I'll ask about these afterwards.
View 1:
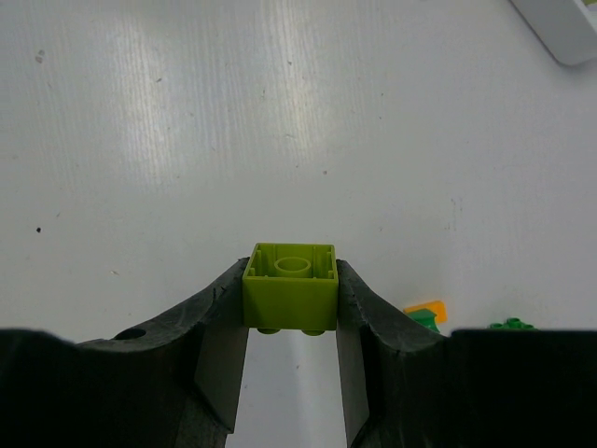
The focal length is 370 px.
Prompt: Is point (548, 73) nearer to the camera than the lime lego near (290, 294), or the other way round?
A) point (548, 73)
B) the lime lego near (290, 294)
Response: B

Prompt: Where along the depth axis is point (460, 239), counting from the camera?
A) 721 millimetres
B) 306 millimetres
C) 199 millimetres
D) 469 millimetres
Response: B

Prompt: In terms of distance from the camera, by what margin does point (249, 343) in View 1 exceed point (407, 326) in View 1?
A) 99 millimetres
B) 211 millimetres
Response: B

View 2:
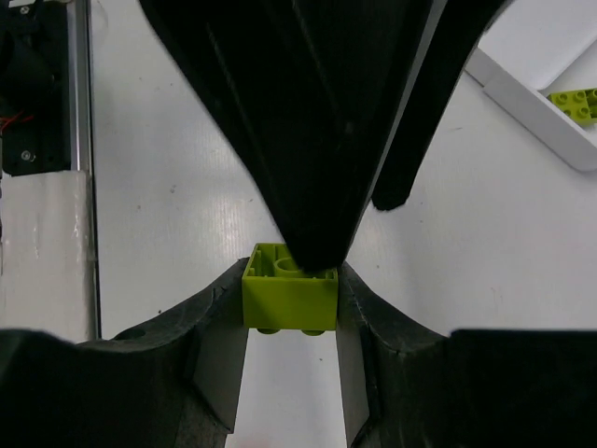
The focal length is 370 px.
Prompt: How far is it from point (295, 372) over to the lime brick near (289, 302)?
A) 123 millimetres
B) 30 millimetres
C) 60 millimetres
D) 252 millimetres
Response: D

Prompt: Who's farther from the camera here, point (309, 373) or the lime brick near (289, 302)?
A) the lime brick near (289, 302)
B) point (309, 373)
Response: B

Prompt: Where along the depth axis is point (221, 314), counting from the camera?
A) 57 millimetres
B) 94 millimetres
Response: B

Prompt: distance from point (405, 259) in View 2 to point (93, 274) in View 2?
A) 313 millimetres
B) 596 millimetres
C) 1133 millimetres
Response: A

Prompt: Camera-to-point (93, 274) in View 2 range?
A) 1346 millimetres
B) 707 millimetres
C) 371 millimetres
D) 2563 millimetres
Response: C

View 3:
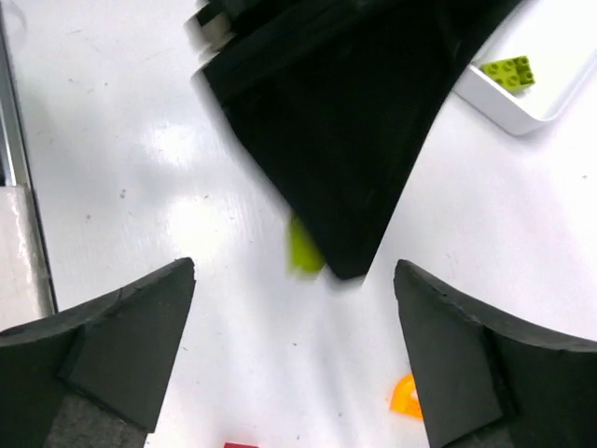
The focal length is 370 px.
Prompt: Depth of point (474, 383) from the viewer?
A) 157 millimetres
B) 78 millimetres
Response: B

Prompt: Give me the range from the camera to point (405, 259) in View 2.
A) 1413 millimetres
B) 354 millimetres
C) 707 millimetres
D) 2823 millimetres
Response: B

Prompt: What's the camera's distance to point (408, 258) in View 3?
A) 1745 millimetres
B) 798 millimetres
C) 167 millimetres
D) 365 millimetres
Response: D

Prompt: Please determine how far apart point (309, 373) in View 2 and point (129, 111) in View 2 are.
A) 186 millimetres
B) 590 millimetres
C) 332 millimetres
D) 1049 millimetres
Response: C

